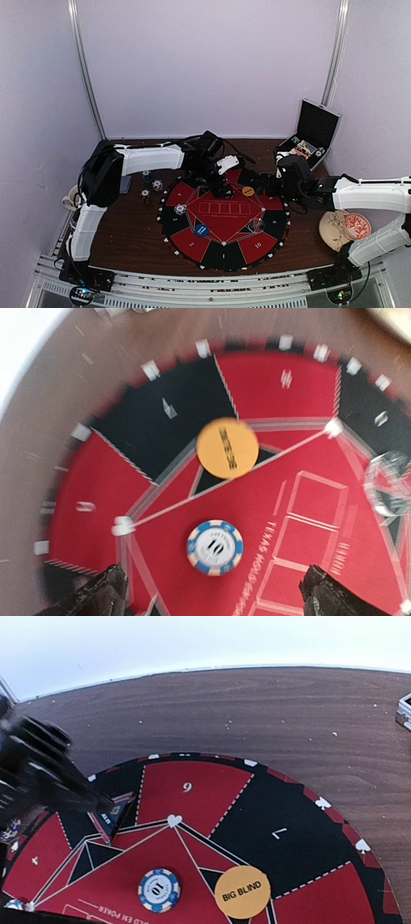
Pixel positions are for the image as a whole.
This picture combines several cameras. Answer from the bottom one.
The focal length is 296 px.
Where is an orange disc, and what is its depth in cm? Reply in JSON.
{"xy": [242, 892], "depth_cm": 24.6}
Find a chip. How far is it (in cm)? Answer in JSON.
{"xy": [158, 890], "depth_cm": 25.1}
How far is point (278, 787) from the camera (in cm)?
30.8
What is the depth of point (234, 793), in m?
0.312
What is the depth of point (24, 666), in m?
0.532
